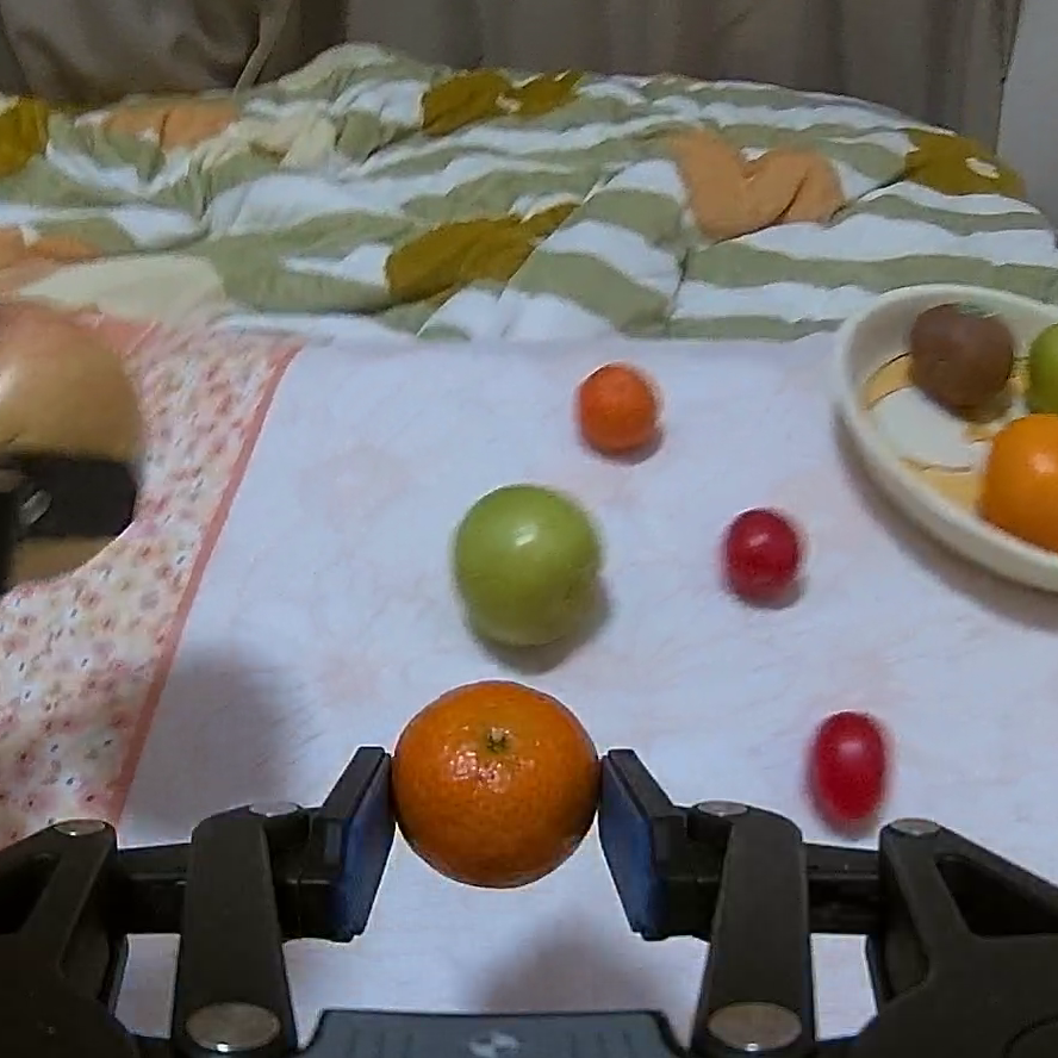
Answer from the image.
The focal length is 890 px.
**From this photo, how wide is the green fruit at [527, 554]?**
I'd put it at 4.7 cm.

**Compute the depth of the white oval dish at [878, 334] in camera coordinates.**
38.7 cm from the camera.

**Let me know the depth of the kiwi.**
Approximately 35.8 cm.

